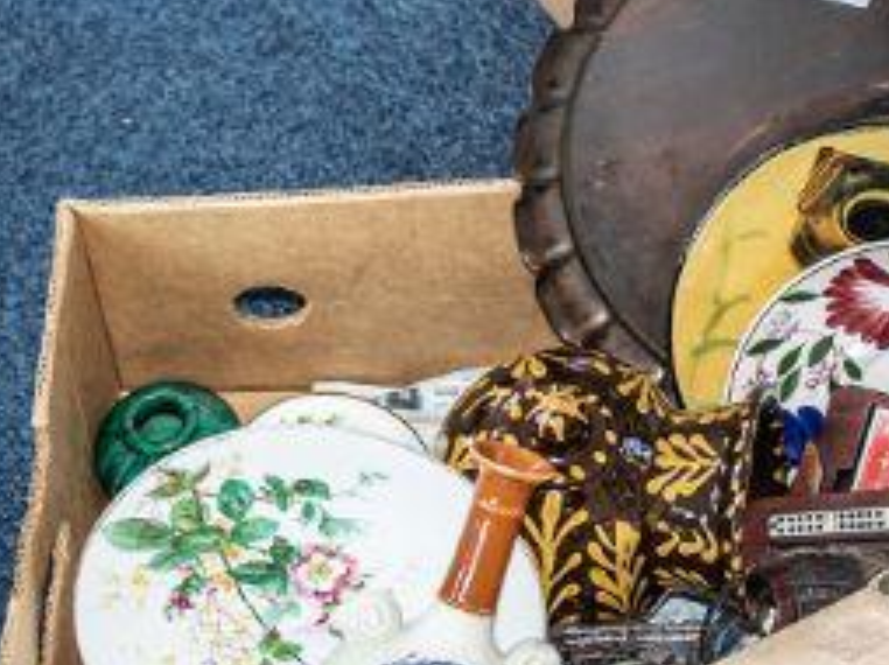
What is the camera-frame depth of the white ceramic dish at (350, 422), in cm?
150.4
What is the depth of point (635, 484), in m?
1.353
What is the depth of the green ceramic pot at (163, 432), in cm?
150.1
